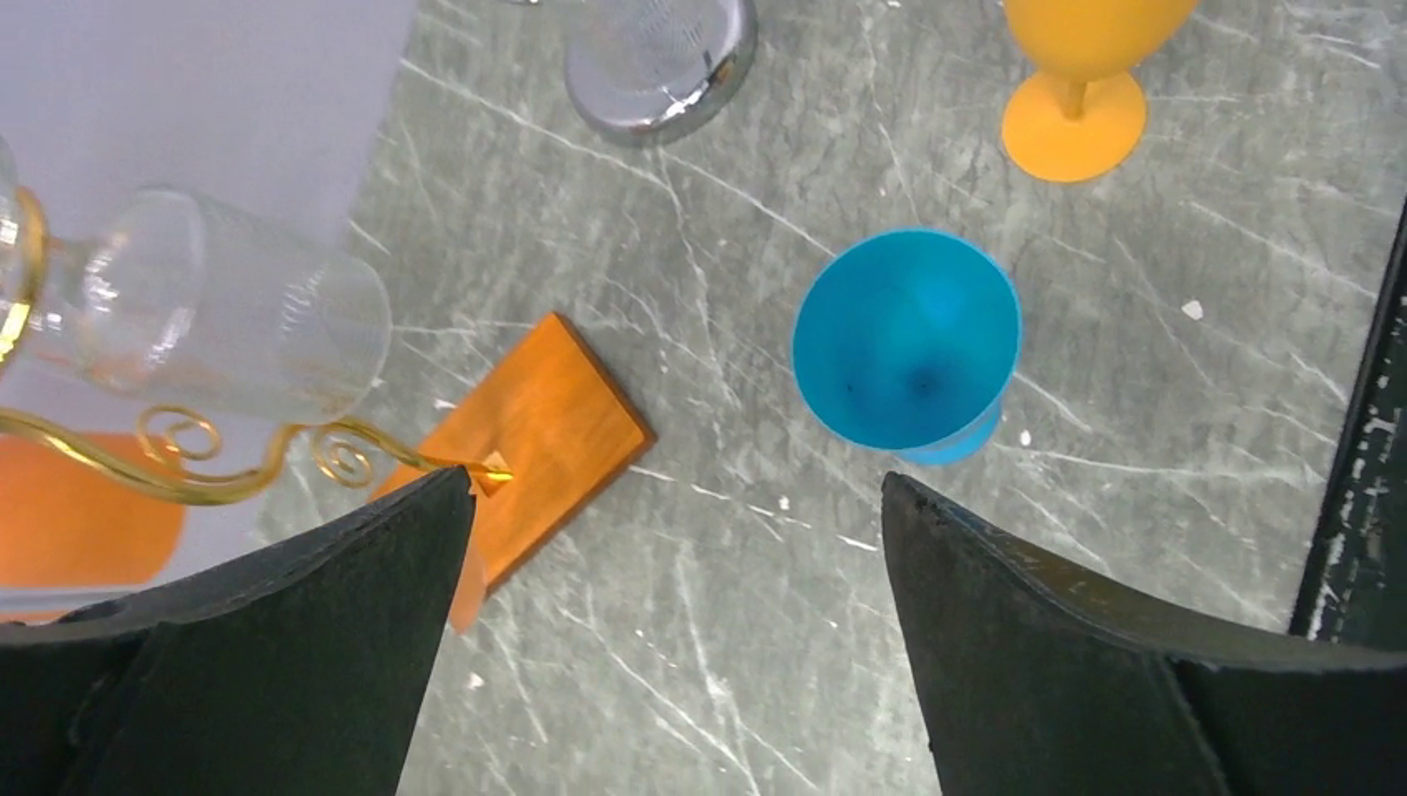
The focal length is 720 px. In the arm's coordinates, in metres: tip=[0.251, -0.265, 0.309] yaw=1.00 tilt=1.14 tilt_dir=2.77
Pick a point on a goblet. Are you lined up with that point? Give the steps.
Goblet: pixel (1077, 108)
Where the gripper would land if lowered vertically: (890, 532)
Offset right in the picture ≈ 0.118 m
Offset up in the picture ≈ 0.231 m
Picture right, in the arm's axes = (cos(yaw), sin(yaw)) = (cos(1.00), sin(1.00)) = (0.540, 0.841)
Picture up, in the arm's axes = (-sin(yaw), cos(yaw)) = (-0.841, 0.540)
Move = offset right × picture right + offset up × picture up = 0.118 × (0.540, 0.841) + 0.231 × (-0.841, 0.540) = (-0.131, 0.224) m
Goal = tip + move = (0.251, -0.265) + (-0.131, 0.224) = (0.120, -0.041) m
Distance to move = √((-0.131)² + 0.224²) = 0.259 m
Lined up (within 0.02 m)? 0.259 ≥ 0.02, so no
